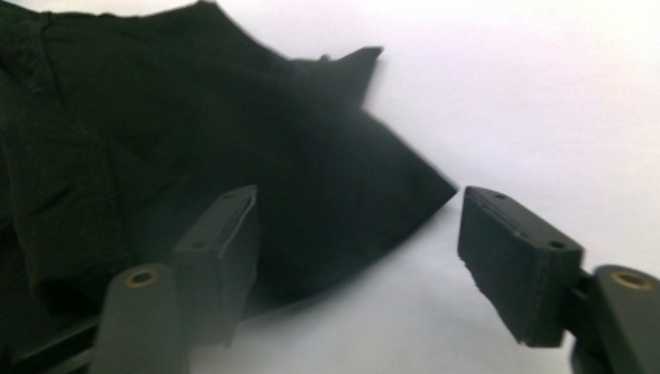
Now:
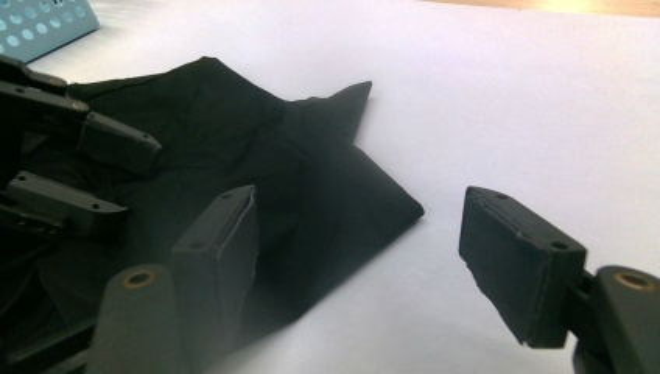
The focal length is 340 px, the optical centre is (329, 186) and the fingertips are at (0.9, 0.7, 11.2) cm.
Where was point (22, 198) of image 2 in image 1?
out of view
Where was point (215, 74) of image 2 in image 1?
[213, 22]
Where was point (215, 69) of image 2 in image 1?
[214, 17]
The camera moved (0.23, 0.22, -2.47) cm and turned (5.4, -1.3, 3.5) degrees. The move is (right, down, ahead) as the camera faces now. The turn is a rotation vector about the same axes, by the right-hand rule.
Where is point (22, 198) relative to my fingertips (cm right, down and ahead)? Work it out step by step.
In image 1: out of view, so can't triangulate
Depth ≈ 15.3 cm
Right of the camera ≈ -14.0 cm
Down from the camera ≈ 0.6 cm
Offset = (right, down, depth) − fingertips = (-14.0, 0.6, 15.3) − (0.9, 0.7, 11.2) = (-14.9, -0.1, 4.1) cm
Would closing now pinch that exact spot? no
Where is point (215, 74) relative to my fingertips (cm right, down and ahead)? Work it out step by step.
In image 1: (213, 22)
Lens distortion: small
Without the rotation = (213, 22) rotated by (-5.4, 1.3, -3.5) degrees = (217, 68)
Disparity in y = 68 − 74 = -6 px, too small to triangulate
Depth ≈ 26.5 cm
Right of the camera = (x − centre x) × depth / focal length = (215 − 329) × 26.5 / 340 = -8.9 cm
Down from the camera = (y − centre y) × depth / focal length = (74 − 186) × 26.5 / 340 = -8.7 cm
Offset = (right, down, depth) − fingertips = (-8.9, -8.7, 26.5) − (0.9, 0.7, 11.2) = (-9.8, -9.4, 15.3) cm
Would closing now pinch that exact spot? no
